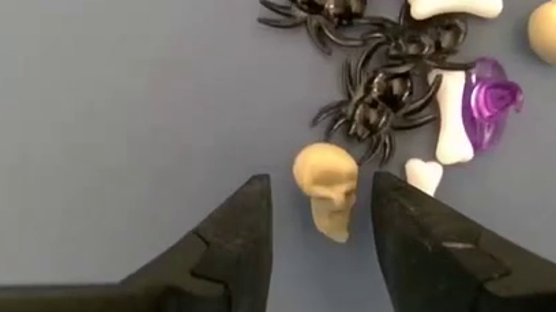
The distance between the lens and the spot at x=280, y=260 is 11.8 centimeters.
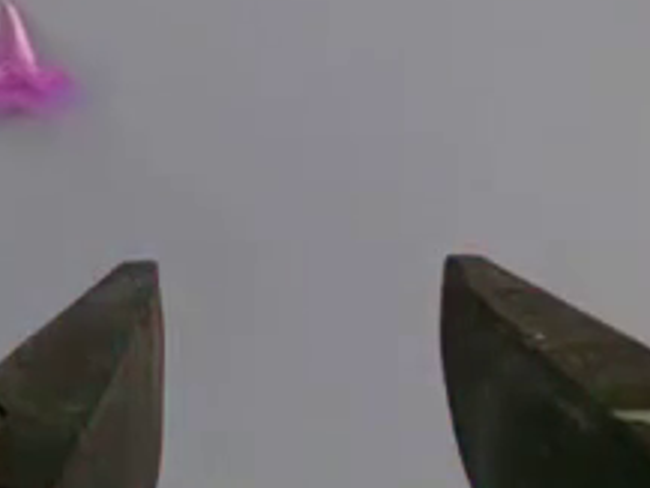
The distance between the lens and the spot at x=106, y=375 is 7.6 centimeters.
